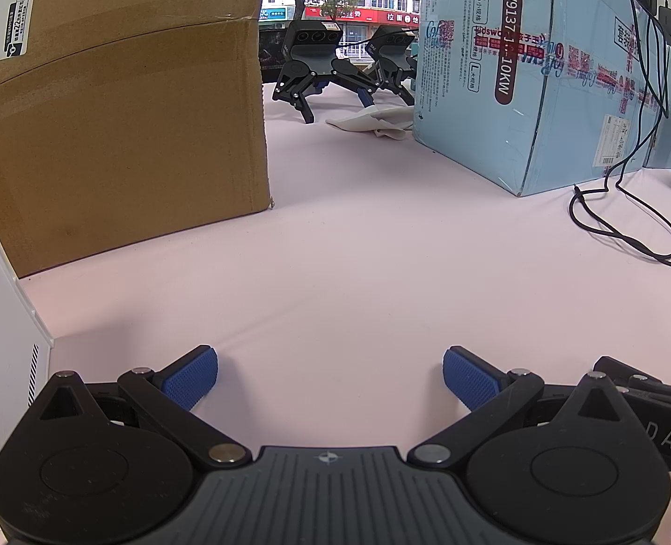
Do you think the point at (451, 357) or the point at (291, 279) is closer to the camera?
A. the point at (291, 279) B. the point at (451, 357)
Answer: B
Which one is more in the foreground, the point at (483, 16) or the point at (69, 197)?
A. the point at (483, 16) B. the point at (69, 197)
Answer: B
How far off is the point at (149, 91) from the point at (483, 16)?
A. 0.181 m B. 0.752 m C. 0.468 m D. 0.291 m
Answer: D
Which of the point at (149, 91) or the point at (337, 441) is the shorter distance from the camera?
A. the point at (337, 441) B. the point at (149, 91)
Answer: A
What depth would a depth sensor at the camera report for the point at (444, 411)?
A. 0.260 m B. 0.134 m C. 0.069 m D. 0.502 m
Answer: B
